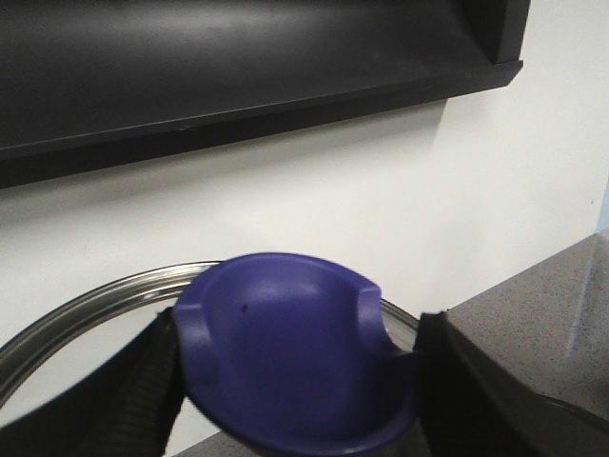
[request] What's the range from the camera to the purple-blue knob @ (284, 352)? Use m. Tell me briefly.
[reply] It's roughly 0.12 m from the lens.
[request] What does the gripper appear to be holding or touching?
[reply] It appears to be holding a rounded purple-blue object between its dark, blurry fingers.
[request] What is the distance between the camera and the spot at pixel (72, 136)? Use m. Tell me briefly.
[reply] The camera is 0.25 m from the spot at pixel (72, 136).
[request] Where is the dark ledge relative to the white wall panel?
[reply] Above the white panel
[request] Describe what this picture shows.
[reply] A rounded purple-blue object is seen close up in front of a curved metallic rim, with a white panel, a black ledge and a speckled grey surface behind it.
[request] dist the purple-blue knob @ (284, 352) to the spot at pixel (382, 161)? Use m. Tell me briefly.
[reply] They're about 0.37 m apart.
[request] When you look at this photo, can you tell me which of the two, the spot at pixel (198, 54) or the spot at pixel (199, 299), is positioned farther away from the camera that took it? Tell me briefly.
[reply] The spot at pixel (198, 54).
